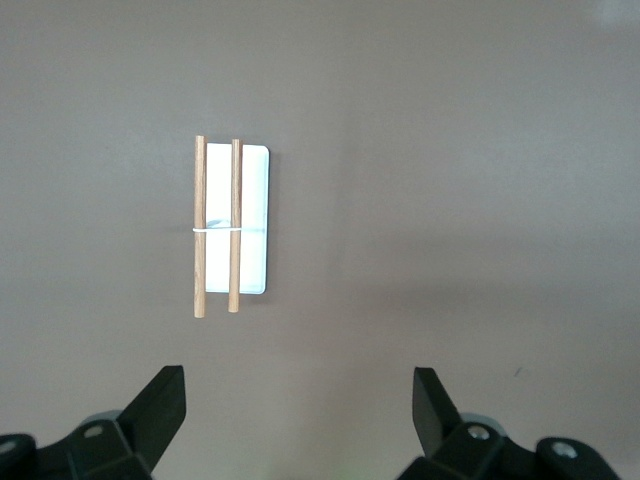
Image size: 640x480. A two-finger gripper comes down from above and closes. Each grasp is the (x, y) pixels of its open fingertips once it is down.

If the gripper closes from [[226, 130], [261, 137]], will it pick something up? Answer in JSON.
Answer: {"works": false, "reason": "slips"}

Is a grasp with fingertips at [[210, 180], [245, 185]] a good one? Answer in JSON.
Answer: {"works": false, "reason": "off_balance"}

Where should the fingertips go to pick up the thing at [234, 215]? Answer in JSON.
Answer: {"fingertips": [[208, 225], [250, 228]]}

